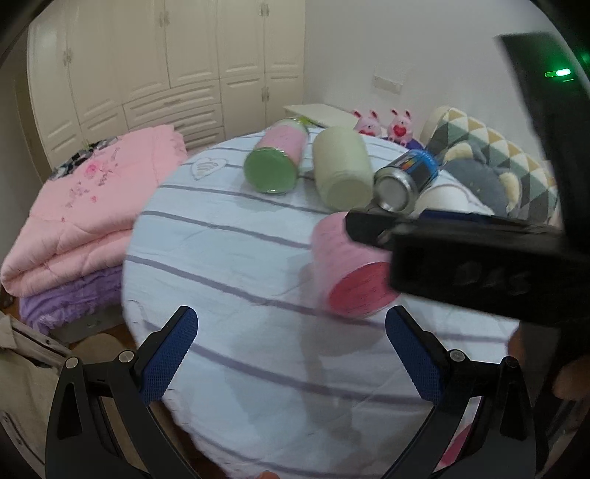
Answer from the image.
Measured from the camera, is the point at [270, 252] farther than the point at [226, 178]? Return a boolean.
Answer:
false
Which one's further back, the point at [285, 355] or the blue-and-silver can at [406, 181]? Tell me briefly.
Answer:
The blue-and-silver can at [406, 181], it's more distant.
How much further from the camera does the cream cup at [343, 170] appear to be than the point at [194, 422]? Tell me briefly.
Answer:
The cream cup at [343, 170] sits 4.6 inches further back.
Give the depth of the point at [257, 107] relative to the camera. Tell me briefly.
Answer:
The depth is 68.3 inches.
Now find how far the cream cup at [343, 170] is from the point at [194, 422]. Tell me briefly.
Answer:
About 10.4 inches, straight-line.
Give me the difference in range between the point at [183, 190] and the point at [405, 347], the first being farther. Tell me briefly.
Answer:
That's about 8.0 inches.
